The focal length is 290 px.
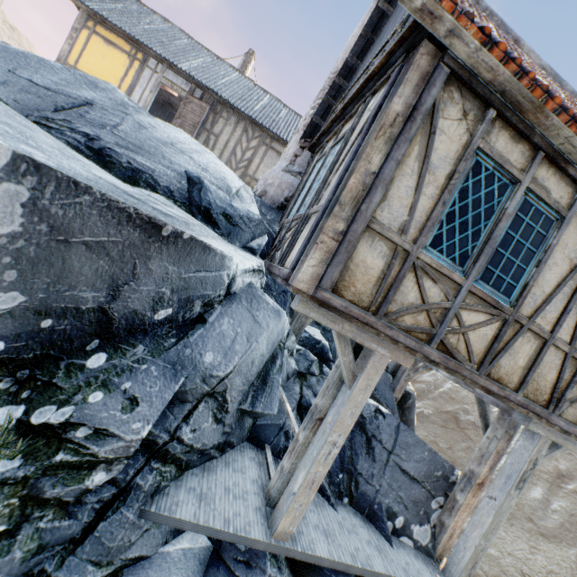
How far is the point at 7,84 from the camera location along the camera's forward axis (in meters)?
3.54

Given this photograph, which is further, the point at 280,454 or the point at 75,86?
the point at 280,454

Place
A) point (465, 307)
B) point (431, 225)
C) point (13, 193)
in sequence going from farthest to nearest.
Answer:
point (465, 307), point (431, 225), point (13, 193)

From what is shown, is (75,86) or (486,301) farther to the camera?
(75,86)

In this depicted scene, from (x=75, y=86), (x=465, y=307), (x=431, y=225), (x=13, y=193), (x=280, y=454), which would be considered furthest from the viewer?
(x=280, y=454)

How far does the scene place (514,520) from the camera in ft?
56.3

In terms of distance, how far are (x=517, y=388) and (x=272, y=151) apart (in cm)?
1386

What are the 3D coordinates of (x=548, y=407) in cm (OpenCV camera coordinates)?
(376, 173, 418)

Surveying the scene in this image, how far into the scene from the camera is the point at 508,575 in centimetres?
1381

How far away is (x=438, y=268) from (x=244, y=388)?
317cm

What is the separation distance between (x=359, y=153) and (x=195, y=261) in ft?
7.32

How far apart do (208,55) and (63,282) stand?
18.3 metres

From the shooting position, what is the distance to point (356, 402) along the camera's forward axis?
3736mm

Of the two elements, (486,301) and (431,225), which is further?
(486,301)

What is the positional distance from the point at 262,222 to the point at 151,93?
39.9 feet

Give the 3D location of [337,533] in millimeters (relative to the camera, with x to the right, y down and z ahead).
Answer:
(756, 3768, 4441)

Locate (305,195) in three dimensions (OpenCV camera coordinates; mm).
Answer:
(298, -1666, 5152)

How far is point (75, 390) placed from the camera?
8.64 feet

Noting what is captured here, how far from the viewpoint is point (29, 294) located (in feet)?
7.22

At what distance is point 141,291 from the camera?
9.56 feet

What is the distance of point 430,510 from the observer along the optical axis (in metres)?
5.31

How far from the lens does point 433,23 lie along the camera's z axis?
284cm

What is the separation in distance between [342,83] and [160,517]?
26.3 feet
